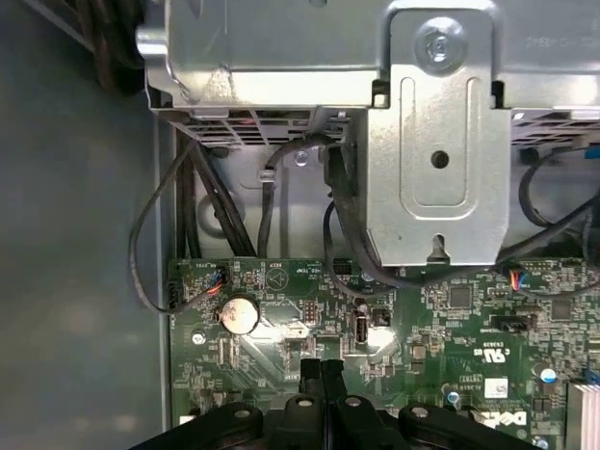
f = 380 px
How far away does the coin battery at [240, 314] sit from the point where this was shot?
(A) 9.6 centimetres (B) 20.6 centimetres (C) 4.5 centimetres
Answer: (B)
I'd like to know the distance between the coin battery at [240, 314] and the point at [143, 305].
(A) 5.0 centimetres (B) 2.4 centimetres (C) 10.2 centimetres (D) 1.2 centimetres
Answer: (A)
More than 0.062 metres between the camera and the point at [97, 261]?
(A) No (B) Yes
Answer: (B)
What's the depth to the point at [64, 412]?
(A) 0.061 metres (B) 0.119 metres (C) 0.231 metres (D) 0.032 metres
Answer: (B)
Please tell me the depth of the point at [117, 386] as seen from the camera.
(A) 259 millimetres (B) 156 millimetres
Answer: (B)
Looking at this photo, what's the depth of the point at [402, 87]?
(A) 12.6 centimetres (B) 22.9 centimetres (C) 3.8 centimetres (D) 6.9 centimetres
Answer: (A)
